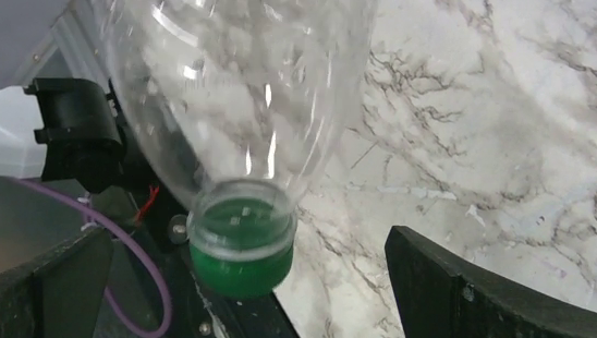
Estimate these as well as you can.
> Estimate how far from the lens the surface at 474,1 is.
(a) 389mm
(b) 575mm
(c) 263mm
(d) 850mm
a
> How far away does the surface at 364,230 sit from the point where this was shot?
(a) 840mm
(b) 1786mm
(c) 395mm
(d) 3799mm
c
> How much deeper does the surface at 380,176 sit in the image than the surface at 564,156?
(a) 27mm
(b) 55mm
b
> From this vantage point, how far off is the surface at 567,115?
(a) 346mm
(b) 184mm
a
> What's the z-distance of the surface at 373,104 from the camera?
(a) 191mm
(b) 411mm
b
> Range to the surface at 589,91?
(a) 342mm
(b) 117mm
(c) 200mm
a
